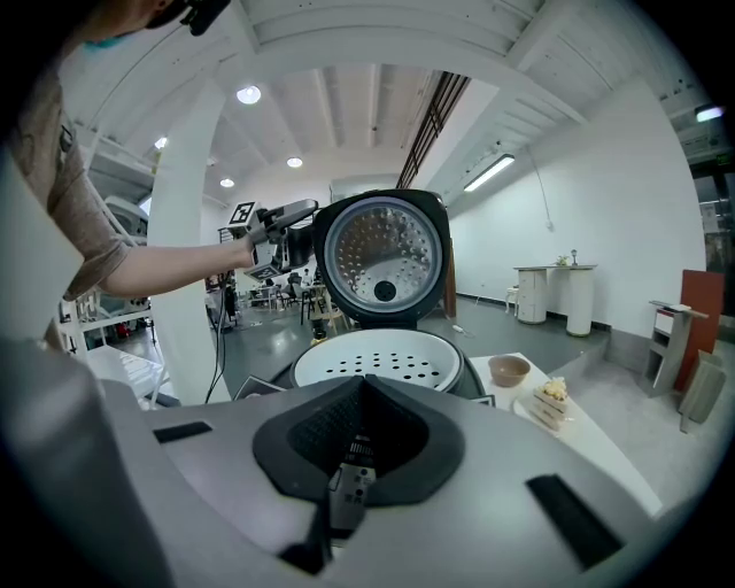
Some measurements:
Measured from the camera, the surface at (281, 345) is 2.27 meters away.
The surface at (480, 192) and the surface at (373, 173) sit about 4.94 meters from each other.
The camera sees the surface at (283, 264) at a depth of 0.33 meters.
The surface at (480, 192) lies at roughly 2.97 meters from the camera.
Relative to the camera, the surface at (373, 173) sits at a depth of 6.44 meters.
